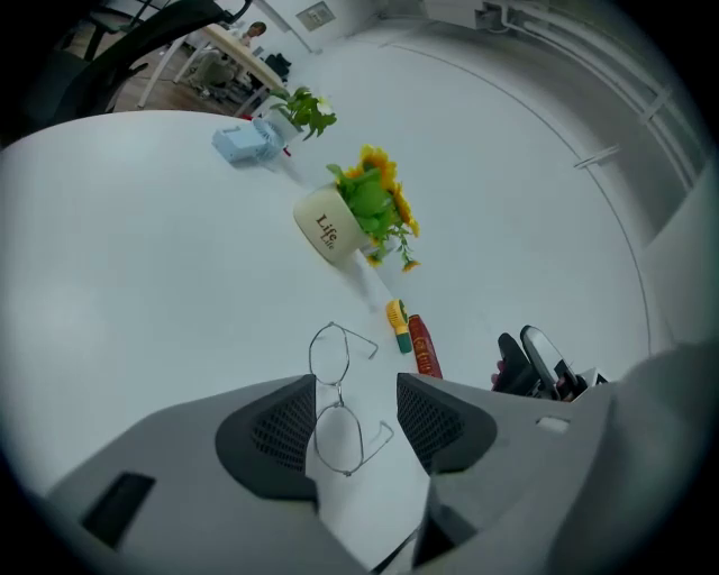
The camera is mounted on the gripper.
Report the point-to-point distance between the surface at (329, 137) and the surface at (464, 186).
A) 98.2cm
B) 163.4cm

A

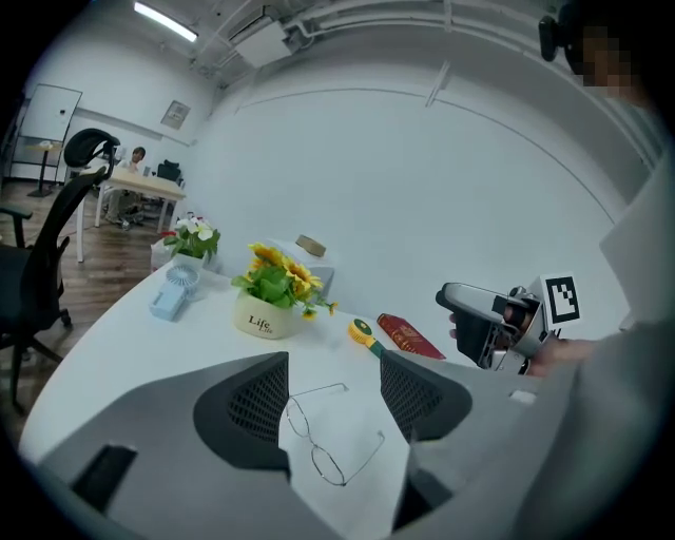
Report the point-to-point distance between the surface at (312, 132) and the surface at (404, 273).
A) 126.2cm
B) 285.7cm
C) 189.9cm
D) 429.9cm

A

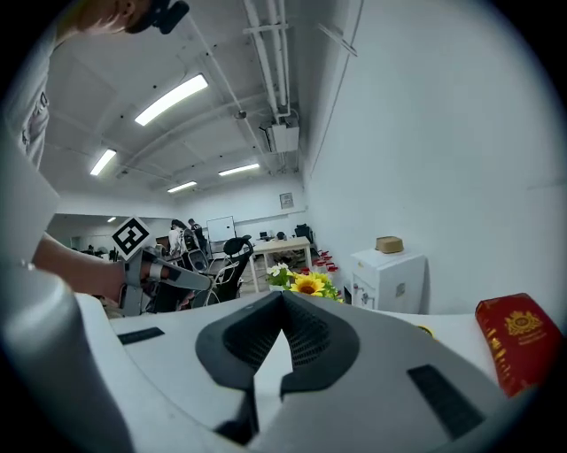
Report the point-to-point distance between the surface at (267, 232) and the surface at (224, 292).
A) 399.2cm
B) 578.2cm
C) 275.7cm

A

